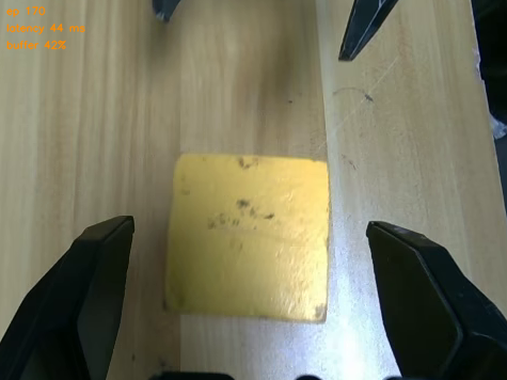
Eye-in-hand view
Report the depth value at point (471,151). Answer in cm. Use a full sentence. The distance from the camera to point (471,151) is 24.2 centimetres.
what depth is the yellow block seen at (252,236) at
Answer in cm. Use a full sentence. The estimated depth of the yellow block seen at (252,236) from the camera is 10.5 centimetres.
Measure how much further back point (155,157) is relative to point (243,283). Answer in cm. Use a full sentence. The additional distance from the camera to point (155,157), beyond point (243,283), is 13.1 centimetres.
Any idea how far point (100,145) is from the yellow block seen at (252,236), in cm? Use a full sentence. Measured point to point, point (100,145) and the yellow block seen at (252,236) are 15.8 centimetres apart.
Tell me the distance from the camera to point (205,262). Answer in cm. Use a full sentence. Looking through the camera, point (205,262) is about 10.3 centimetres away.
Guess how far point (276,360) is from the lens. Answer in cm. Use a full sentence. From the lens, point (276,360) is about 20.7 centimetres away.
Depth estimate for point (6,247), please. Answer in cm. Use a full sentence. In this image, the depth of point (6,247) is roughly 21.5 centimetres.
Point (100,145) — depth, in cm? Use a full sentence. The scene depth at point (100,145) is 23.3 centimetres.
